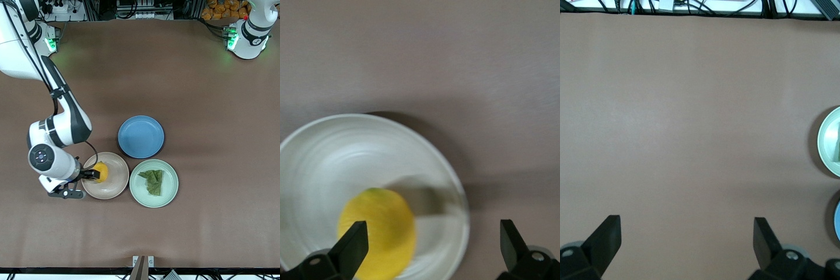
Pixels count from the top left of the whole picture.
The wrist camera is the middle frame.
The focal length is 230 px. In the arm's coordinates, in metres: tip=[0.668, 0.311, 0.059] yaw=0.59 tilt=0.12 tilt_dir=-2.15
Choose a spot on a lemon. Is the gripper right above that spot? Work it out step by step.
Lemon: pixel (378, 230)
Where the gripper would land: (443, 193)
Gap right in the image ≈ -0.047 m
Gap up in the image ≈ -0.013 m
Image right, in the arm's axes = (cos(yaw), sin(yaw)) = (cos(0.59), sin(0.59)) = (0.831, 0.556)
Image up, in the arm's axes = (-sin(yaw), cos(yaw)) = (-0.556, 0.831)
Move = gap right × image right + gap up × image up = -0.047 × (0.831, 0.556) + (-0.013) × (-0.556, 0.831) = (-0.032, -0.037) m
Goal = tip + move = (0.668, 0.311) + (-0.032, -0.037) = (0.636, 0.274) m
Distance to move = √((-0.032)² + (-0.037)²) = 0.049 m
Lined up (within 0.02 m)? 0.049 ≥ 0.02, so no
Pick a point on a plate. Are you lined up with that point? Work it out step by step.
Plate: pixel (320, 157)
Where the gripper would land: (443, 193)
Gap right in the image ≈ -0.118 m
Gap up in the image ≈ 0.036 m
Image right, in the arm's axes = (cos(yaw), sin(yaw)) = (cos(0.59), sin(0.59)) = (0.831, 0.556)
Image up, in the arm's axes = (-sin(yaw), cos(yaw)) = (-0.556, 0.831)
Move = gap right × image right + gap up × image up = -0.118 × (0.831, 0.556) + 0.036 × (-0.556, 0.831) = (-0.118, -0.036) m
Goal = tip + move = (0.668, 0.311) + (-0.118, -0.036) = (0.550, 0.275) m
Distance to move = √((-0.118)² + (-0.036)²) = 0.123 m
Lined up (within 0.02 m)? 0.123 ≥ 0.02, so no
